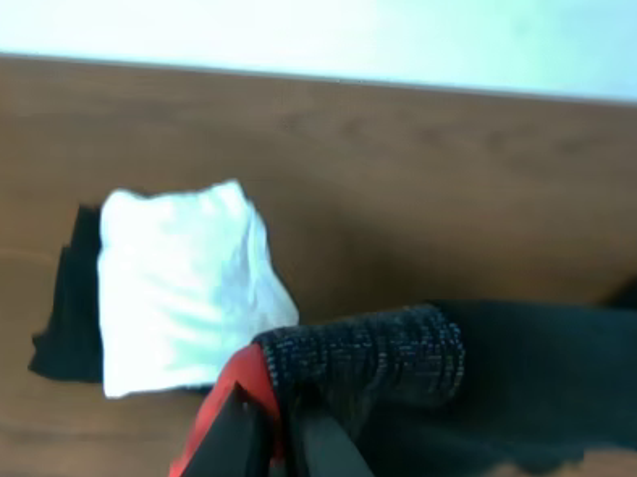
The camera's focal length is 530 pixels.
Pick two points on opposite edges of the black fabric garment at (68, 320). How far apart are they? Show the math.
Physical span ~ 19.2 cm
Endpoints: (64, 381), (77, 210)
Span in the image = sqrt((77 - 64)**2 + (381 - 210)**2) = 171 px
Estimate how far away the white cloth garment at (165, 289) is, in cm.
56.5
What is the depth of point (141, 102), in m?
0.779
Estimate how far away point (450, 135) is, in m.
0.754
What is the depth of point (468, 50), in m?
0.748
